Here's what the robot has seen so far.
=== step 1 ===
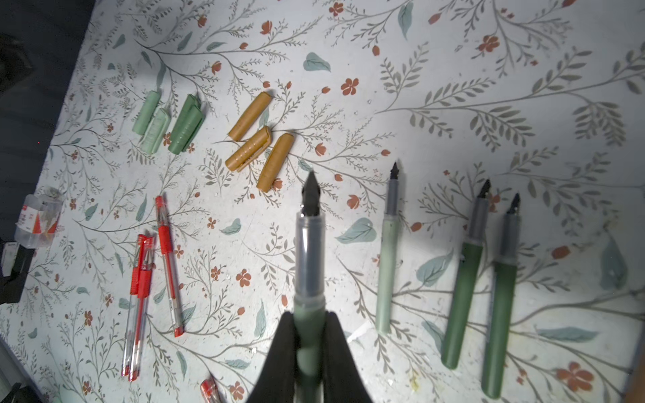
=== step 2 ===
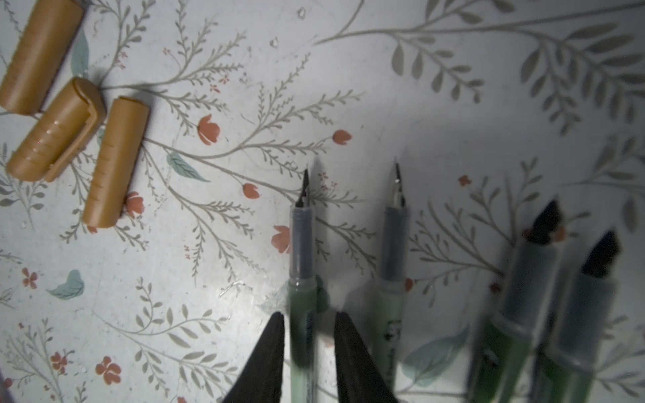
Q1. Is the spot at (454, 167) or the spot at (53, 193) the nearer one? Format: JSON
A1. {"value": "spot at (454, 167)"}

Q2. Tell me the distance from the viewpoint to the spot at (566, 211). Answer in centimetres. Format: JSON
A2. {"value_cm": 7.9}

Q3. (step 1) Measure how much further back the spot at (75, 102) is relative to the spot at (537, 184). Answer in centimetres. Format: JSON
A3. {"value_cm": 23.1}

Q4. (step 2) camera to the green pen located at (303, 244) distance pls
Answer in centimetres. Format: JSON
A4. {"value_cm": 9.2}

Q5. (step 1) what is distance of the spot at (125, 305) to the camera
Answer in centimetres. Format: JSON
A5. {"value_cm": 28.1}

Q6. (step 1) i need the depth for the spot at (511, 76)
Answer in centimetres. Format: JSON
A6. {"value_cm": 16.7}

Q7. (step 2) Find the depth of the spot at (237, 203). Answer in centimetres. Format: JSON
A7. {"value_cm": 10.1}

